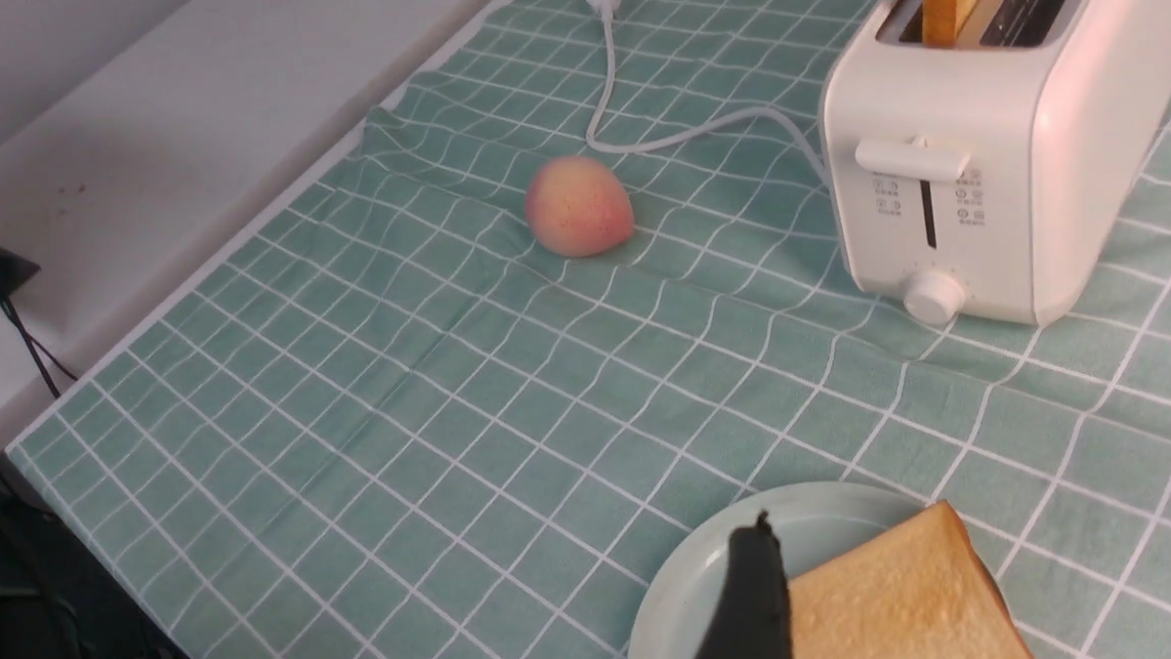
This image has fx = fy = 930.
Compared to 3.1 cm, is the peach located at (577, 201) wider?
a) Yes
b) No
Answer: a
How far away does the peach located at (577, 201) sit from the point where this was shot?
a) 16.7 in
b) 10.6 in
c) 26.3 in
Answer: c
